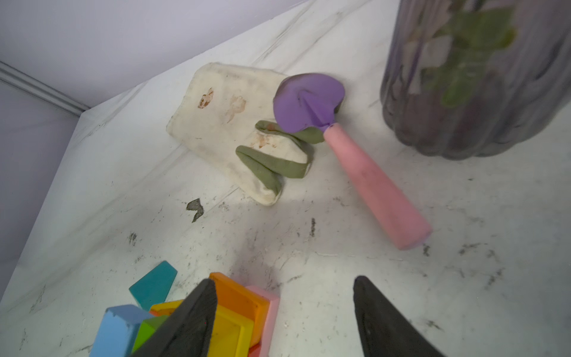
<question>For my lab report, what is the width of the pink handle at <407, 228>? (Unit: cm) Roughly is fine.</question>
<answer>2 cm</answer>
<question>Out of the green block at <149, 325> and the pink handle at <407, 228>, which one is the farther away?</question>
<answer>the pink handle</answer>
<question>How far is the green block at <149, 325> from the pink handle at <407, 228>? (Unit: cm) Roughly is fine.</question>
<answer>16 cm</answer>
